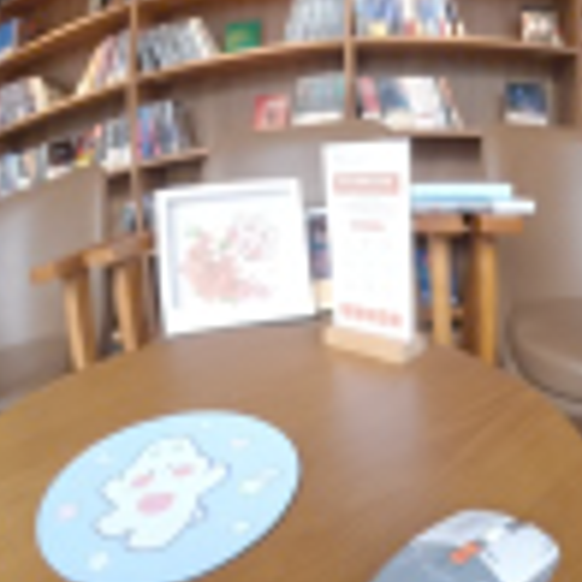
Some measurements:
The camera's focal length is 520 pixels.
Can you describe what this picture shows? A round wooden table holds a blue cartoon mouse pad, a computer mouse, a white-framed picture and an upright sign, with chairs and bookshelves behind it.
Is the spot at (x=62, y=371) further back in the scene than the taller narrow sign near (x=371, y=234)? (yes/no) Yes.
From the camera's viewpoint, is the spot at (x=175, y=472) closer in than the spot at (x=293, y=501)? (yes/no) No.
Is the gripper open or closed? Can't tell, no gripper is visible.
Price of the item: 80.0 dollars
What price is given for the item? 80.0 dollars
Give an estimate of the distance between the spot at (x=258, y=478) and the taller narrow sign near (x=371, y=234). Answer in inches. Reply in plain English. 10.5 inches or so.
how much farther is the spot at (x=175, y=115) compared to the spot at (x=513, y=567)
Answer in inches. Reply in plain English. The gap is 72.7 inches.
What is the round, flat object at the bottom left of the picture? It is a light blue mouse pad with a white cartoon character on it.
